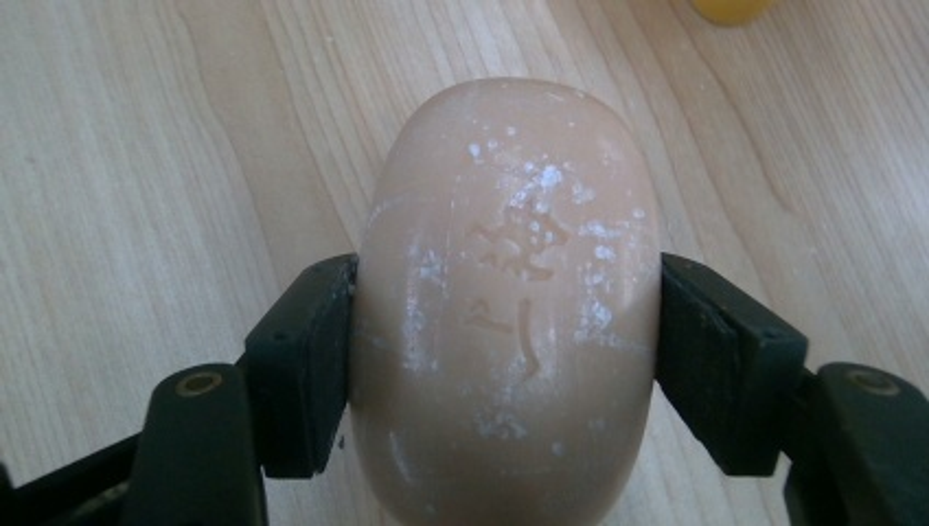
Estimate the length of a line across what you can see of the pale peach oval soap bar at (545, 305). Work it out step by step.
True span ≈ 5.1 cm
Opposite edges: (358, 295), (656, 311)
Apparent span = √((656 − 358)² + (311 − 295)²) = 298 px
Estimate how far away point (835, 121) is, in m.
0.137
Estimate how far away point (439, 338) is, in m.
0.073
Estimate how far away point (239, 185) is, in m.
0.132
